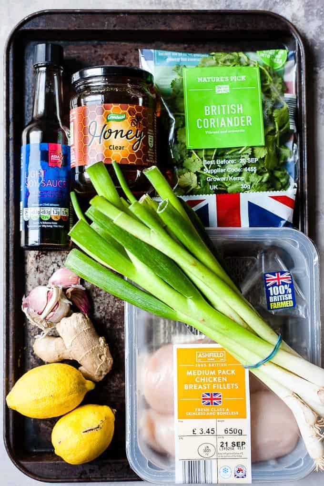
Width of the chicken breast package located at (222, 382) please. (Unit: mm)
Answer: About 160 mm, judging by the image.
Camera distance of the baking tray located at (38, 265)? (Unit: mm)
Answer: Somewhere near 696 mm.
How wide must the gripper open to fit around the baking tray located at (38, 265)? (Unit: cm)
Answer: I'd put it at 28.5 cm.
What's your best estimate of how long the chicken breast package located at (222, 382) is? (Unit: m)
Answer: I'd put the chicken breast package located at (222, 382) at 0.230 m.
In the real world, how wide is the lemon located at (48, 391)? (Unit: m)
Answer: Probably around 0.045 m.
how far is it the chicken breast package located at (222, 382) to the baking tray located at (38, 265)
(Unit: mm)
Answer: Somewhere around 205 mm.
